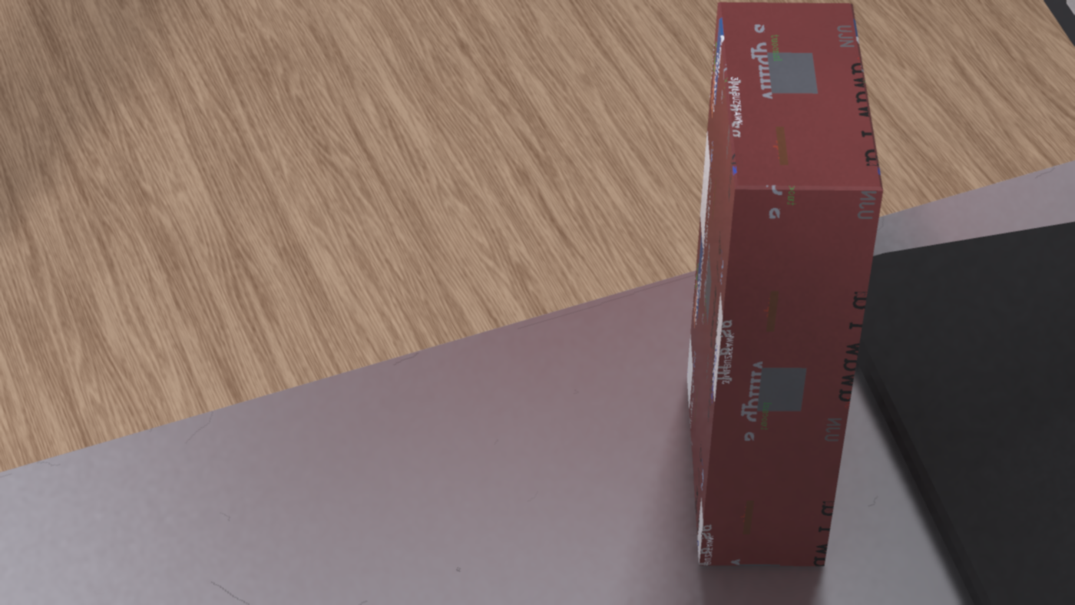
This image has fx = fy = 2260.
Ranking the surface at <254, 247> and the box @ <779, 279> by depth, the farther comes out as the surface at <254, 247>.
The surface at <188, 190> is at a depth of 6ft.
The depth of the surface at <114, 279> is 6ft.
Of the two, the surface at <911, 9> and the surface at <985, 514>, the farther is the surface at <911, 9>.
Measured point to point, the box @ <779, 279> and the surface at <188, 190> are 4ft apart.
Looking through the camera, the surface at <711, 126> is about 2ft away.
The distance from the camera to the surface at <494, 194> is 6ft.
